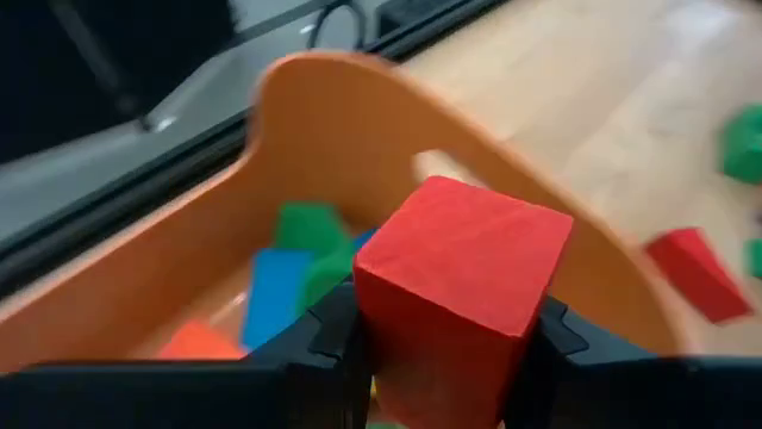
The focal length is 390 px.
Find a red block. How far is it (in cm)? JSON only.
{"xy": [456, 262], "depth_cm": 6.9}
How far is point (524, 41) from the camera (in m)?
0.376
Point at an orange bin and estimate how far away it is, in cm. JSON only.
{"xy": [348, 119], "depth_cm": 17.7}
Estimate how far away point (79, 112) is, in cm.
112.1
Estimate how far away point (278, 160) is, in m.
0.187
